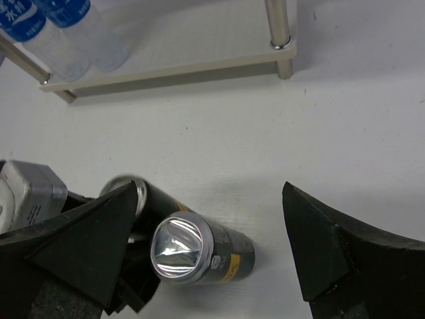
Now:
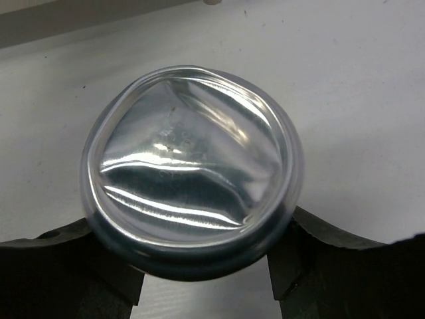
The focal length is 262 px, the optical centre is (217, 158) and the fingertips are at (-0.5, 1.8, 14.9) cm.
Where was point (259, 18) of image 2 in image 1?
[314, 97]
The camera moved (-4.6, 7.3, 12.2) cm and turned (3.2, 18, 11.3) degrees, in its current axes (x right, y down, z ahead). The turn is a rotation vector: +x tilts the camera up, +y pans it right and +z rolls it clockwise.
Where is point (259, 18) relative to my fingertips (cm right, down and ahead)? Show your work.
Same point in image 1: (314, 97)
Lens distortion: small
Without the rotation = (314, 97) rotated by (-3.2, -18, -11.3) degrees = (216, 106)
Disparity in y = 106 - 18 = 88 px
Pixels from centre = 106 - 158 = -52 px
Depth = (focal length * move down - pixels from centre * move ahead) / disparity = (262 * 7.3 - (-52) * 12.2) / 88 = (1912.6 - (-634.4)) / 88 = 2547 / 88 = 28.9 cm
Right of the camera ≈ 4.7 cm
Down from the camera ≈ -15.6 cm
From the fingertips = (right, down, depth) - fingertips = (4.7, -15.6, 28.9) - (-0.5, 1.8, 14.9) = (5.2, -17.4, 14.0) cm
Would the fingertips close on that exact spot? no
